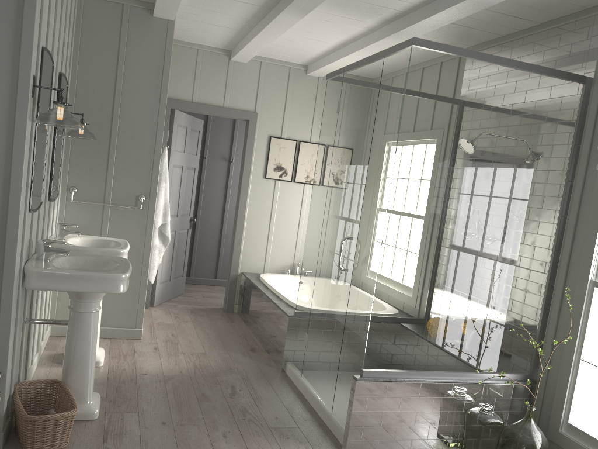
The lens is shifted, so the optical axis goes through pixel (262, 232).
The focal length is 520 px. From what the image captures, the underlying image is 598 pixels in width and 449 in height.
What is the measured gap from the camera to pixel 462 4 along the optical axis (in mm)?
3088

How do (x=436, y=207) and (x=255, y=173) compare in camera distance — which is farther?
(x=255, y=173)

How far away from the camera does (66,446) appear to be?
2.69 meters

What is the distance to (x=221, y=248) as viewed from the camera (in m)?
6.95

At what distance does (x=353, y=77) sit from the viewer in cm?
349

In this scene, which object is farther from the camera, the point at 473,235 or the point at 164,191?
the point at 164,191

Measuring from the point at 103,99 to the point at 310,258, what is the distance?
2.09m

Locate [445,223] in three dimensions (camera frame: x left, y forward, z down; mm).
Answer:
(-1059, 2987, -55)

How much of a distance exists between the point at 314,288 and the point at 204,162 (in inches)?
135

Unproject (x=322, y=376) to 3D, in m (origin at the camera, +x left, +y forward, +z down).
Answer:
(-0.40, 3.50, 0.98)

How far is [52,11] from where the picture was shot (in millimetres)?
2893

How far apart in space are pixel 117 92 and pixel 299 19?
1552 mm

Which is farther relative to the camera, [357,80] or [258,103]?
[258,103]

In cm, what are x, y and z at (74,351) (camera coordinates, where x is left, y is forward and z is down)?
(108, 296, 68)

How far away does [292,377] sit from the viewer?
3977 millimetres

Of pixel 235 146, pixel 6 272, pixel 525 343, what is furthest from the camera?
pixel 235 146

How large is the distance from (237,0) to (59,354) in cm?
297

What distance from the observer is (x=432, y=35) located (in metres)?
4.04

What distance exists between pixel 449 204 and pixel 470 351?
0.92 m

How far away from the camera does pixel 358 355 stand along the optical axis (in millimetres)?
3039

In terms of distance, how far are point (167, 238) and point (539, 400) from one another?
3125 millimetres

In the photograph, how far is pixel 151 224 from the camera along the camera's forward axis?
14.4ft

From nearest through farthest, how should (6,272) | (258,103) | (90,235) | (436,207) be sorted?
(6,272) < (436,207) < (90,235) < (258,103)
